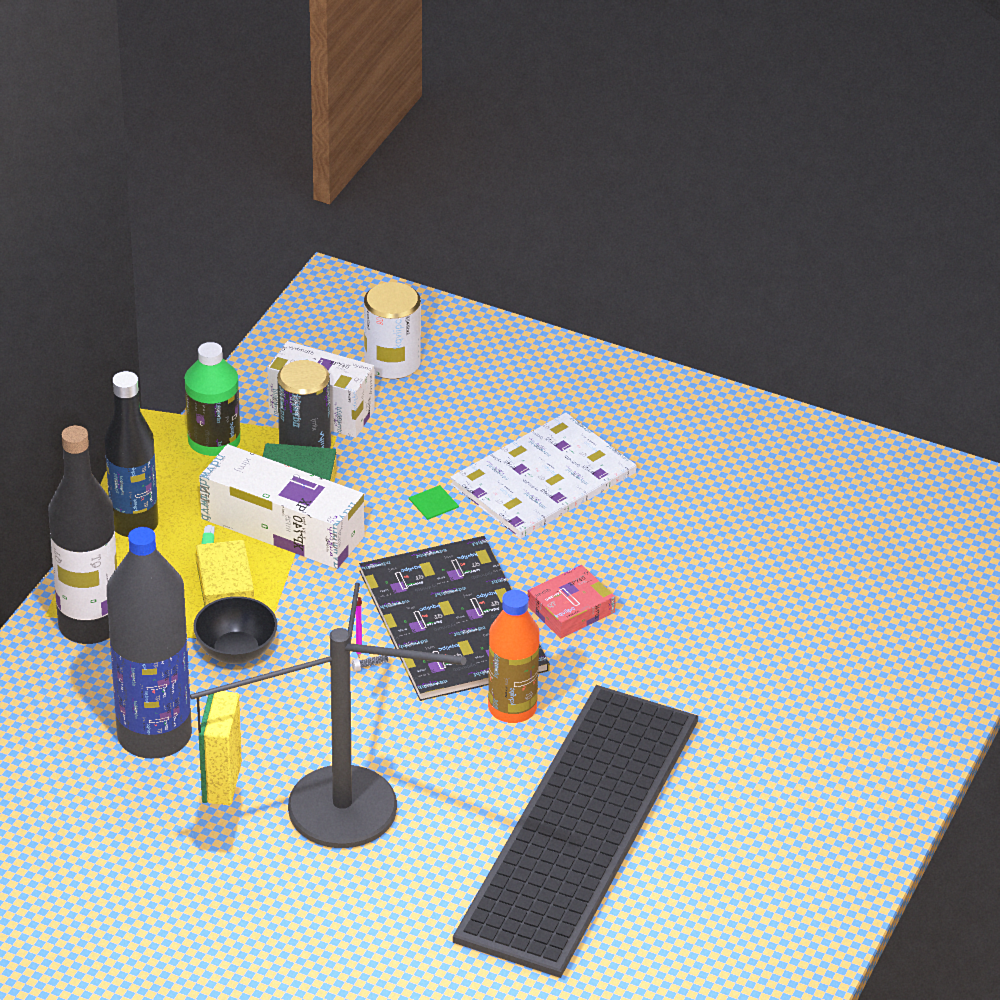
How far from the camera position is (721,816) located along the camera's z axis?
13.871 ft

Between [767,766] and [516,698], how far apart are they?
0.998ft

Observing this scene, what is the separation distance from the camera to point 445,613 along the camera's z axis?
14.613ft

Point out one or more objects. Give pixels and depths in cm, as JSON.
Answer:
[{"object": "box", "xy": [571, 601], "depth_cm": 445.2}]

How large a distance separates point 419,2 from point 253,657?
228.3 centimetres

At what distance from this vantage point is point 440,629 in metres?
4.433

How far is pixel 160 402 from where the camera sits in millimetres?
5899

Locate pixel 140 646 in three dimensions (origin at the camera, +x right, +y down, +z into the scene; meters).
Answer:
(-0.408, 0.166, 4.161)

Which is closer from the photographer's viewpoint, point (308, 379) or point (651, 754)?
point (651, 754)

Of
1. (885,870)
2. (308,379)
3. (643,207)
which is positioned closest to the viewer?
(885,870)

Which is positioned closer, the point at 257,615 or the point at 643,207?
the point at 257,615

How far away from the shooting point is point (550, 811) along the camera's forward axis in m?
4.206

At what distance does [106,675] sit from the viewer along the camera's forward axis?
4383 mm

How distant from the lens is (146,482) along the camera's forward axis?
4514mm

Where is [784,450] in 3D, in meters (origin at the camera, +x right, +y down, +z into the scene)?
(0.365, -0.064, 4.712)

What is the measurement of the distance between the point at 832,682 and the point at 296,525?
685 mm

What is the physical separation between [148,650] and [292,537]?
41.2 centimetres

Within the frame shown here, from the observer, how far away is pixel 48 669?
438.9 centimetres
